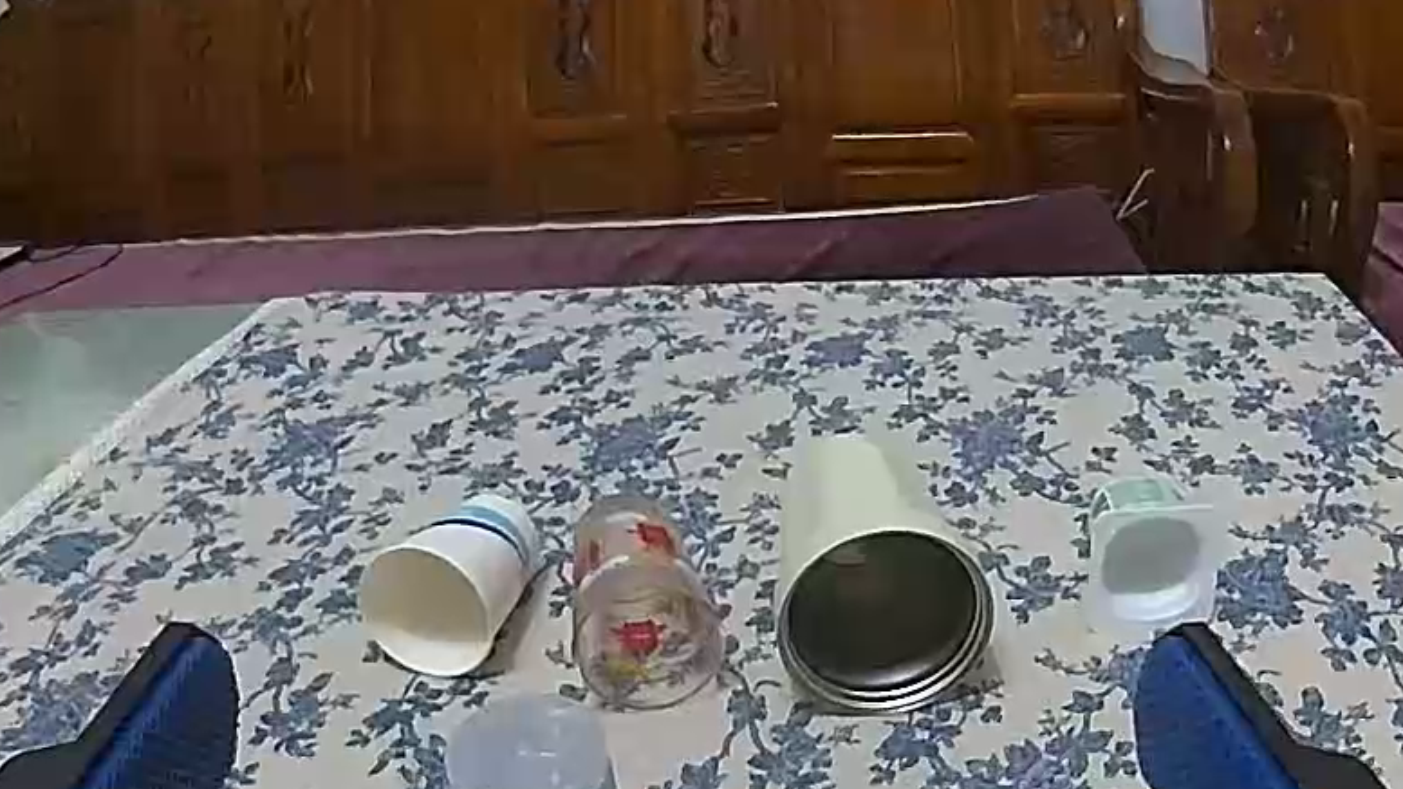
the white paper cup at pixel <436, 598> grip opening (m) = 0.06
the white paper cup at pixel <436, 598> depth estimate (m) = 0.50
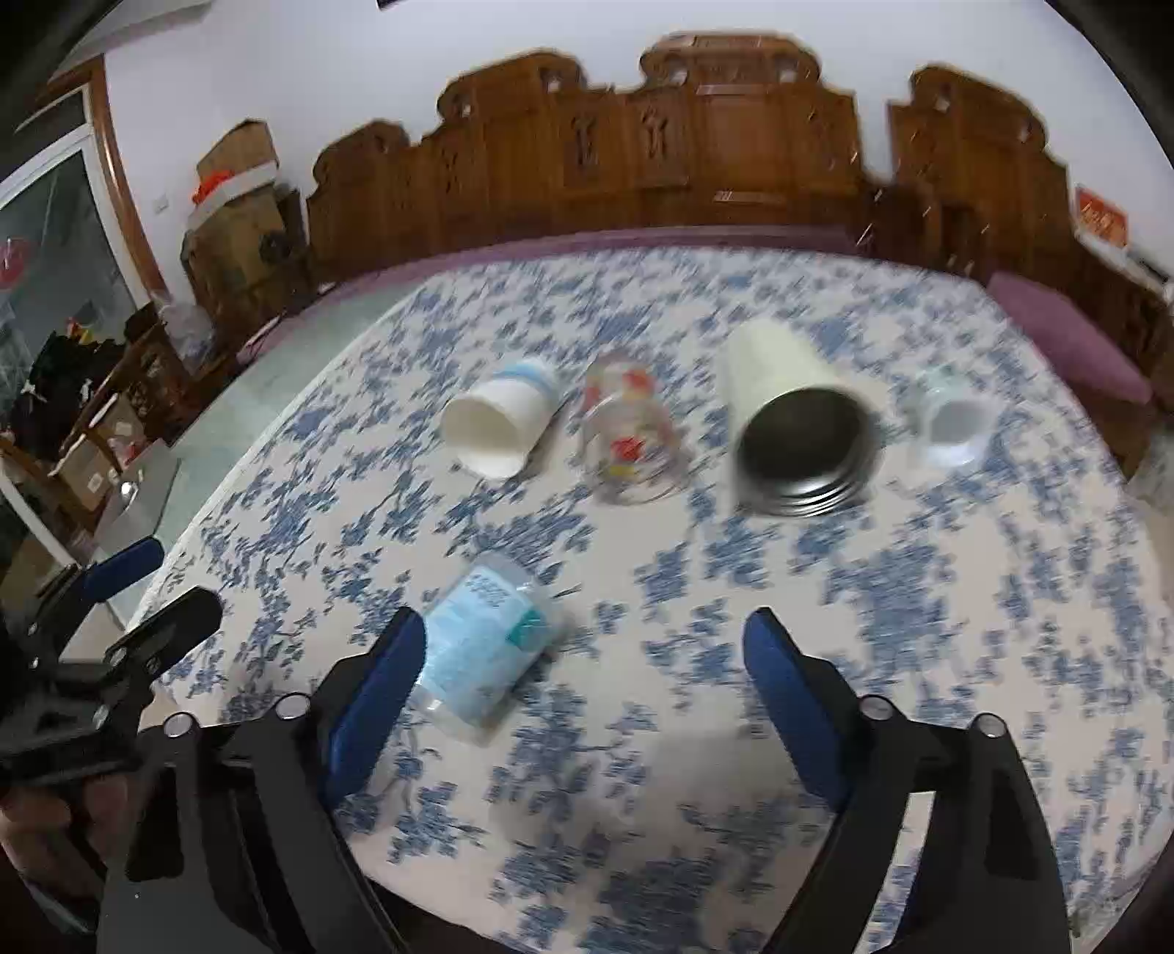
the small white cup at pixel <495, 422> depth estimate (m) = 0.30
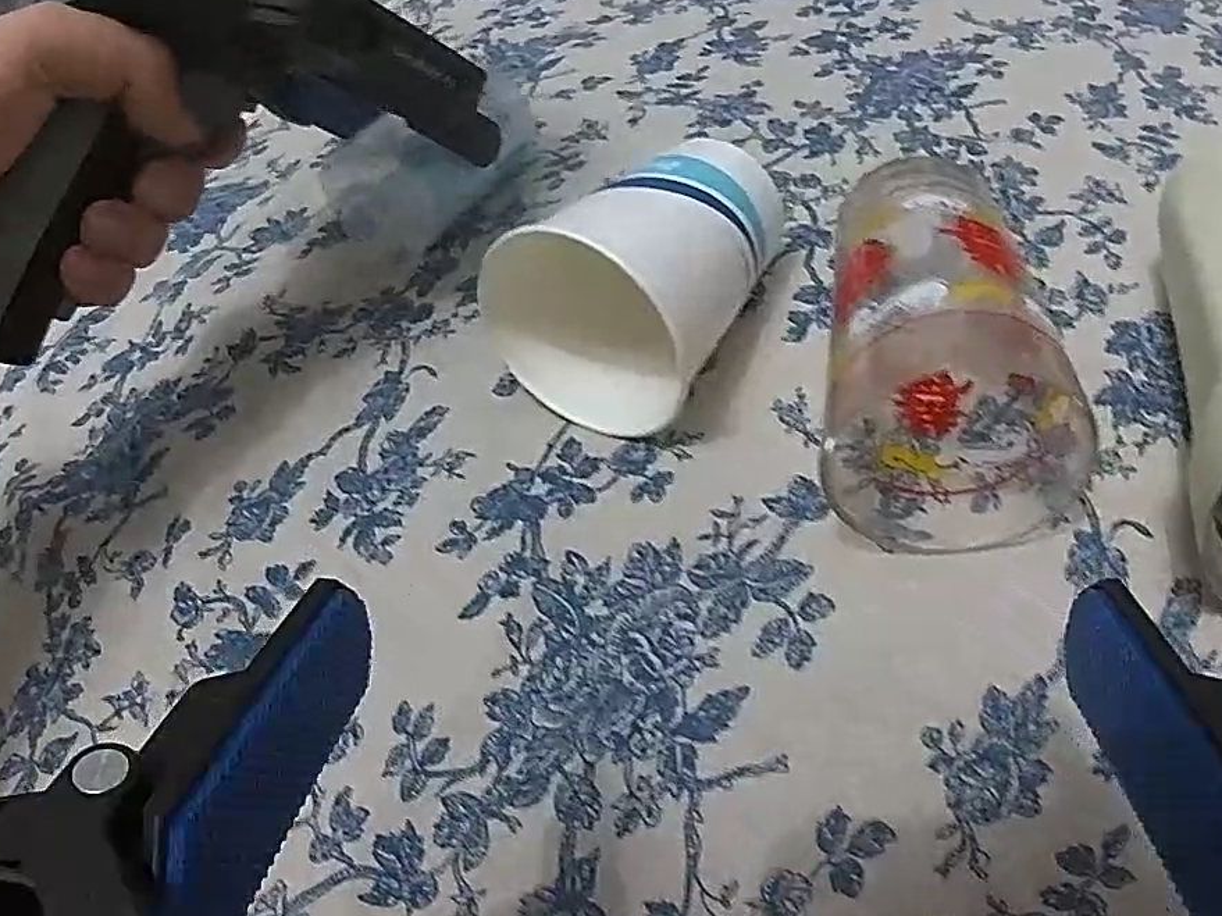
the small white cup at pixel <609, 302> depth estimate (m) = 0.23
